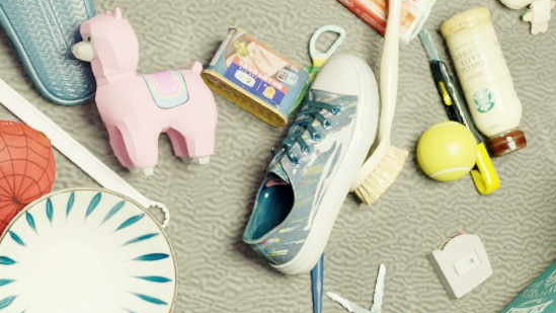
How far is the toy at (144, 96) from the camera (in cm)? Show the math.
Opposite edges: (118, 8), (179, 158)
Physical size parallel to the image plane ≈ 15.7 cm
Size in pixels = √((179 − 118)² + (158 − 8)²) = 162 px
Focal length ≈ 930 px
Distance = focal length × physical size ÷ size in pixels = 930 × 15.7 ÷ 162 = 90.1 cm
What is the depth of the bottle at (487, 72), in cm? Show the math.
Opposite edges: (461, 11), (509, 153)
Physical size parallel to the image plane ≈ 16.8 cm
Size in pixels = √((509 − 461)² + (153 − 11)²) = 150 px
Distance = focal length × physical size ÷ size in pixels = 930 × 16.8 ÷ 150 = 104.2 cm
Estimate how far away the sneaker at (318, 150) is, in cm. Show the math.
Opposite edges: (362, 59), (270, 265)
Physical size parallel to the image plane ≈ 22.7 cm
Size in pixels = √((362 − 270)² + (265 − 59)²) = 226 px
Distance = focal length × physical size ÷ size in pixels = 930 × 22.7 ÷ 226 = 93.4 cm
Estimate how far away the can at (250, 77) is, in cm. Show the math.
Opposite edges: (214, 53), (297, 104)
Physical size parallel to the image plane ≈ 10.0 cm
Size in pixels = √((297 − 214)² + (104 − 53)²) = 97 px
Distance = focal length × physical size ÷ size in pixels = 930 × 10.0 ÷ 97 = 95.9 cm
